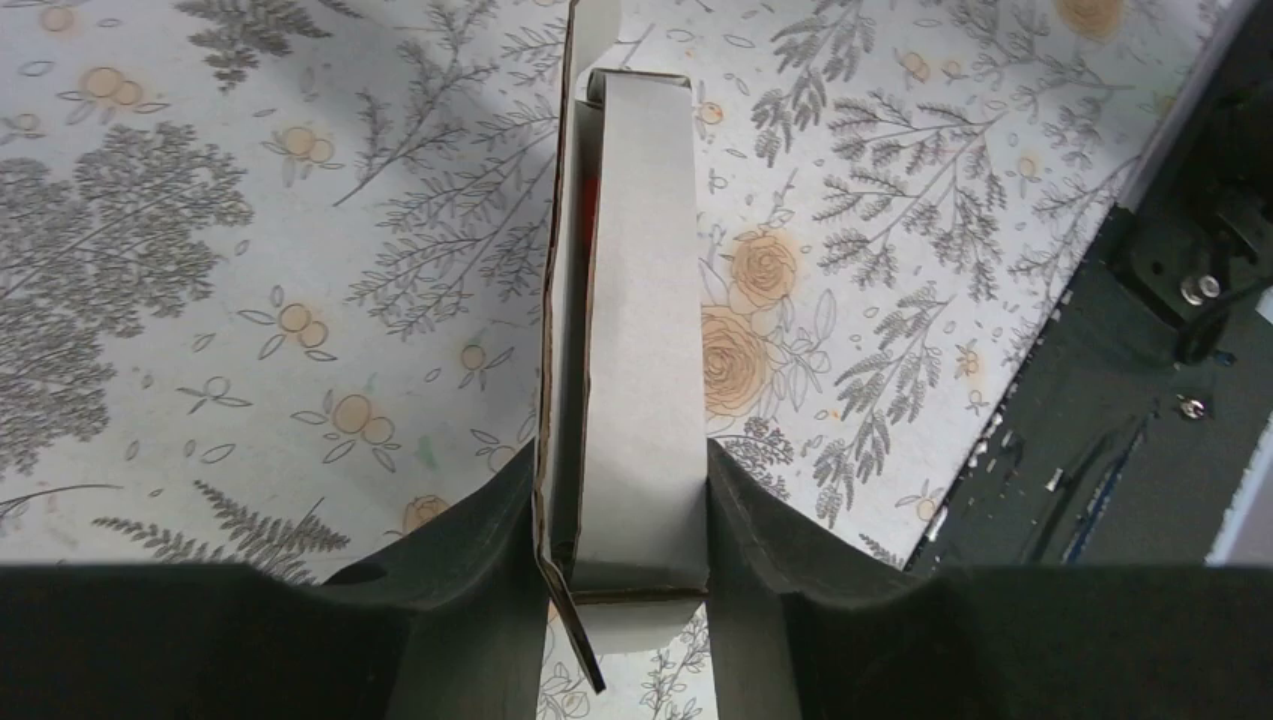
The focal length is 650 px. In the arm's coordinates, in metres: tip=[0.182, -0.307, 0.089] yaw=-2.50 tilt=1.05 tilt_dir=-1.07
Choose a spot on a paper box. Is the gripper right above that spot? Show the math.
Paper box: at (620, 461)
Spot straight below the gripper: (630, 447)
Offset right in the picture ≈ -0.009 m
Offset up in the picture ≈ -0.003 m
Picture right, in the arm's axes = (cos(yaw), sin(yaw)) = (cos(-2.50), sin(-2.50)) = (-0.801, -0.598)
Picture up, in the arm's axes = (-sin(yaw), cos(yaw)) = (0.598, -0.801)
Move = offset right × picture right + offset up × picture up = -0.009 × (-0.801, -0.598) + (-0.003) × (0.598, -0.801) = (0.005, 0.008) m
Target = tip + move = (0.182, -0.307) + (0.005, 0.008) = (0.187, -0.299) m
Length of the move = √(0.005² + 0.008²) = 0.009 m
Lined up (within 0.02 m)? 0.009 < 0.02, so yes
